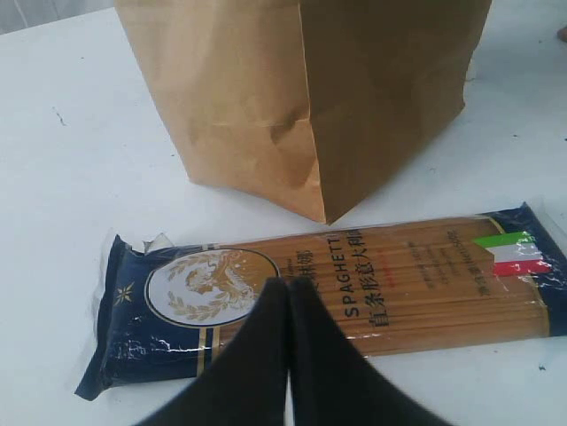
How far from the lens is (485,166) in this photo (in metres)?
0.318

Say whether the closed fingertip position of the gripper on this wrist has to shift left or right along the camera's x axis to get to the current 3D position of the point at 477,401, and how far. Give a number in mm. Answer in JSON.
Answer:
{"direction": "right", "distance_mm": 84}

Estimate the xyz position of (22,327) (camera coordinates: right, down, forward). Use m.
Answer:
(-0.138, 0.071, 0.235)

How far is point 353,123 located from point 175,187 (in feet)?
0.484

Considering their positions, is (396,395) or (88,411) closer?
(396,395)

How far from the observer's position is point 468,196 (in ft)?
0.964

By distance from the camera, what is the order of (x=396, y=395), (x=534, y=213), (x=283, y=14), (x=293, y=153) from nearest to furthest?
(x=396, y=395) < (x=283, y=14) < (x=293, y=153) < (x=534, y=213)

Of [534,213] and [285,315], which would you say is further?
[534,213]

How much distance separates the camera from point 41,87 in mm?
454

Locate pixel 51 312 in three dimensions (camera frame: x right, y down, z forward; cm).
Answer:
(-12.6, 6.5, 24.1)

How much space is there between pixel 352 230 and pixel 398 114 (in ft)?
0.256

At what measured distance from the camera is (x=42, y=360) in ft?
0.720

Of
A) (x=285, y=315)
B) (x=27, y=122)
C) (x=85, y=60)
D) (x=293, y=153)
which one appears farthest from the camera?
(x=85, y=60)

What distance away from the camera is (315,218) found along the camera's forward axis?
259 millimetres

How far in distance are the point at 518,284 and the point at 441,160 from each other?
121mm

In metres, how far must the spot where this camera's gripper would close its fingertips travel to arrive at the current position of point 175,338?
0.108

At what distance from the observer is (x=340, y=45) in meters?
0.199

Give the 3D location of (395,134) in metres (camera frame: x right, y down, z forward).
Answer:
(0.073, -0.038, 0.279)

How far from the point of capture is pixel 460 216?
28.0 centimetres

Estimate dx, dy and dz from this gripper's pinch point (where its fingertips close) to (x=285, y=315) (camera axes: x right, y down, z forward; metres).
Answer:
(-0.001, -0.006, -0.026)

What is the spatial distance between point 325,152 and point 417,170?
122mm

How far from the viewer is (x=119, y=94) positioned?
0.434m

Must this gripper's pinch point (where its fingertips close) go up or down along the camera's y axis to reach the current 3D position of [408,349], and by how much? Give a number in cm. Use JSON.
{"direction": "down", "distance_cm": 4.2}

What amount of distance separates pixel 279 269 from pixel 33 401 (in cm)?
13.2

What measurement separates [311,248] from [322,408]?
0.629 ft

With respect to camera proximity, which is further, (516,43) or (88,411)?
(516,43)

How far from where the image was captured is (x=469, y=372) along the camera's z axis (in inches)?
8.00
